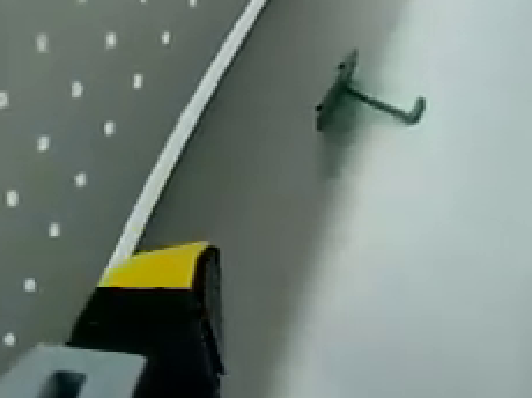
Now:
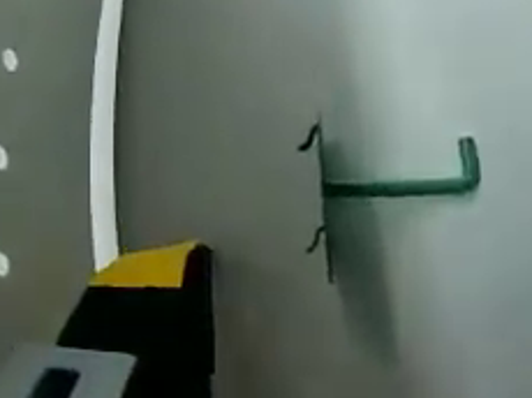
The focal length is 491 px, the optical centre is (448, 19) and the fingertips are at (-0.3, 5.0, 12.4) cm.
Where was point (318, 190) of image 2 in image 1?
[337, 91]
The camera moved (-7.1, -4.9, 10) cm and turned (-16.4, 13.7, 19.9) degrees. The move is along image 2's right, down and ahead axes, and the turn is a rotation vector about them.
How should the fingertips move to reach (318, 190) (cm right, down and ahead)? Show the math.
Match in image 1: (337, 91)
Lens distortion: large, but it mostly cancels out here
Corrected for the turn = (337, 91) rotated by (16.4, -13.7, -19.9) degrees = (217, 9)
Shift in y = 9 - 190 = -181 px
Pixels from centre = 9 - 19 = -10 px
Depth = (focal length · move down - pixels from centre · move ahead) / shift = (491 · (-4.9) - (-10) · 10) / (-181) = (-2405.9 - (-100)) / (-181) = -2305.9 / (-181) = 12.7 cm
Right of the camera ≈ -3.6 cm
Down from the camera ≈ 4.8 cm
From the fingertips = (right, down, depth) - fingertips = (-3.6, 4.8, 12.7) - (-0.3, 5.0, 12.4) = (-3.3, -0.2, 0.3) cm
Between the fingers? maybe
